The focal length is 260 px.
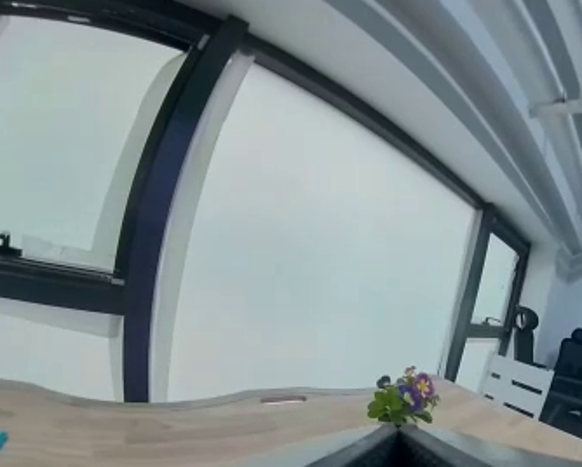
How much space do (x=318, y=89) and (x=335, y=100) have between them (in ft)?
0.262

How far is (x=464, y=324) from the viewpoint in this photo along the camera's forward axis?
51.95 inches

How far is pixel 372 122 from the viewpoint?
108.8 cm

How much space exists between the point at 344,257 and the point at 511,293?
180.4 centimetres

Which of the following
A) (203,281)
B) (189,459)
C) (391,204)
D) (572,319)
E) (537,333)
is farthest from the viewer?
(572,319)

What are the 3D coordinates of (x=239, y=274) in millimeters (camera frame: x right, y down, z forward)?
(-179, 136, 941)

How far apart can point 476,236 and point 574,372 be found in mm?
1743

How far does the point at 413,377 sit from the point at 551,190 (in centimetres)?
178.1

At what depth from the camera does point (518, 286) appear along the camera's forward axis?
5.493 feet

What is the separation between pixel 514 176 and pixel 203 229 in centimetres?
150.4

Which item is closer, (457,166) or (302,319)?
(302,319)

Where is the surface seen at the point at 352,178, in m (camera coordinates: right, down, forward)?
(0.248, -0.237, 1.113)

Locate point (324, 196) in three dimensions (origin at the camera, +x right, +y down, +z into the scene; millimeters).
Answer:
(129, -150, 1066)

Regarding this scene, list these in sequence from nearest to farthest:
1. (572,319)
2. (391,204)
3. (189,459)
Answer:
(189,459) < (391,204) < (572,319)

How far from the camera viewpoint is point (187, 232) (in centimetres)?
88.3

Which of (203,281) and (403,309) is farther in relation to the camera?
(403,309)

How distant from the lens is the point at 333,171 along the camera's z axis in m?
1.079

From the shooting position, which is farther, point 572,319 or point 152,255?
point 572,319

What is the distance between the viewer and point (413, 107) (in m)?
0.950

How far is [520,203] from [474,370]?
135.5 centimetres

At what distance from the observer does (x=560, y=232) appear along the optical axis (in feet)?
5.008

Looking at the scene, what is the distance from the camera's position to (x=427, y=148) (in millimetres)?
1187

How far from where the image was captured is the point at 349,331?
3.615ft
